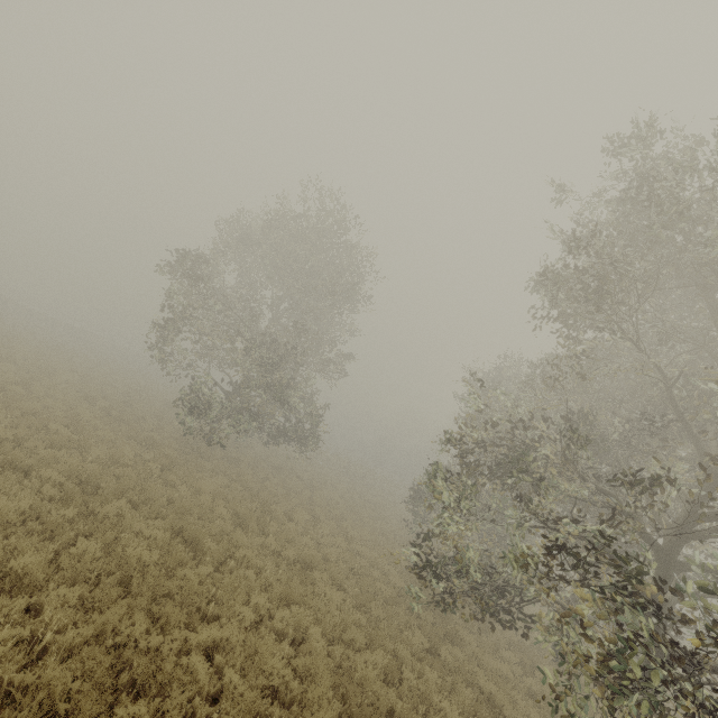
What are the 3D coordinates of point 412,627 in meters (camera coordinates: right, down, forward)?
(1.55, 7.81, 10.43)

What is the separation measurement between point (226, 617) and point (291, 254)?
1689 cm

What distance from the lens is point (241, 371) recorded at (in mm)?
17875

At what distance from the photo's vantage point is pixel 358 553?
1567cm

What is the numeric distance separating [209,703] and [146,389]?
28581 mm

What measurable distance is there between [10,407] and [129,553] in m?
9.11

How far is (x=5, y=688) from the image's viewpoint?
4547 millimetres

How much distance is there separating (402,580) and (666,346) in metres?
12.8

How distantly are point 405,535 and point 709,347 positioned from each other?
58.8ft

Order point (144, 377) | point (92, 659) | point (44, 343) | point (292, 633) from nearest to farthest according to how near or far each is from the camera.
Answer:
point (92, 659), point (292, 633), point (44, 343), point (144, 377)

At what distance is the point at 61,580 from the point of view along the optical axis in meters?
6.38

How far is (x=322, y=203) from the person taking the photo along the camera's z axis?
2089cm

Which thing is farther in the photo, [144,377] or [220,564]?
[144,377]

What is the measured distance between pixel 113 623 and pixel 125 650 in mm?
562

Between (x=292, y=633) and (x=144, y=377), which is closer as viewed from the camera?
(x=292, y=633)

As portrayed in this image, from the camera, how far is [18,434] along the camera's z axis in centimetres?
1073

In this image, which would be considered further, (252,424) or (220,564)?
(252,424)

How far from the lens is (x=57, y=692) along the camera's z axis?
4312 mm

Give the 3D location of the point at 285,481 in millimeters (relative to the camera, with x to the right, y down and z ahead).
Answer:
(-4305, 7197, 21031)

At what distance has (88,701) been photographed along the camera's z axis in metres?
4.30

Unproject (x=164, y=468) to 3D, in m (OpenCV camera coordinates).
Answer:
(-7.84, 4.40, 14.45)

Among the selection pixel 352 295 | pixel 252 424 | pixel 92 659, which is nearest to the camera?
pixel 92 659

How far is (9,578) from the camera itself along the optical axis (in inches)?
229
